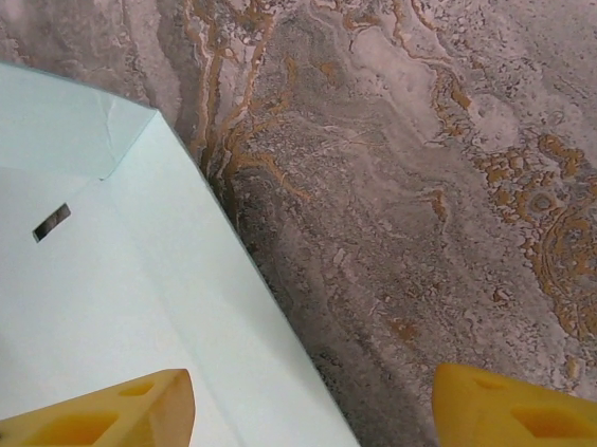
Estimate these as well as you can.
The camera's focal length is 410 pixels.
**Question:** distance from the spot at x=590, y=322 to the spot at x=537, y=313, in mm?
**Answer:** 13

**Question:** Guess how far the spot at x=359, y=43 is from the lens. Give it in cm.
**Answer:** 12.7

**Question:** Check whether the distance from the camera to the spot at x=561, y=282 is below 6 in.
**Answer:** Yes.

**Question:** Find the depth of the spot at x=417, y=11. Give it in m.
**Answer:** 0.122

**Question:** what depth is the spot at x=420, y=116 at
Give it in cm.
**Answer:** 12.2

